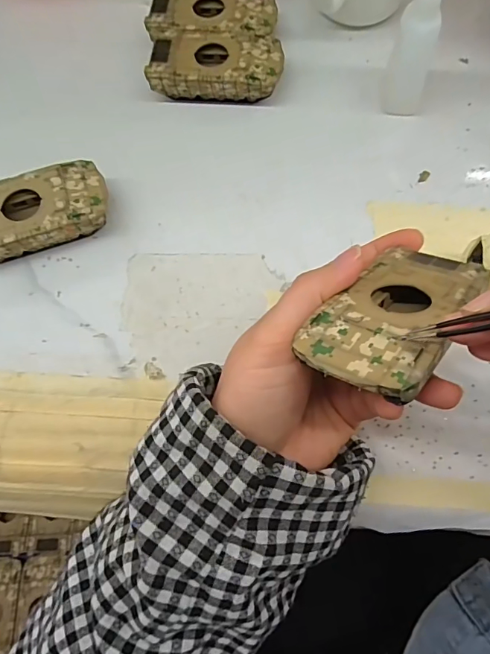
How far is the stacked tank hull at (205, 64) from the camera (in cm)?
33.8
